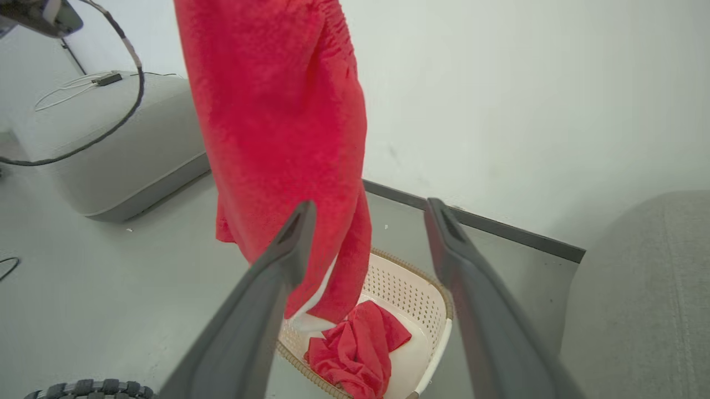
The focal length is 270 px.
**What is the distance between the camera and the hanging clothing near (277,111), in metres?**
0.129 m

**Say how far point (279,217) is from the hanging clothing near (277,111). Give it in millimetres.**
53 mm

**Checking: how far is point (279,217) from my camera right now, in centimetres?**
14.6 cm

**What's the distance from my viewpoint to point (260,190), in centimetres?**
14.3 cm

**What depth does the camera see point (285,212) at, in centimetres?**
14.5 cm

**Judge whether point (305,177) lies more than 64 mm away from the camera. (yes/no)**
yes

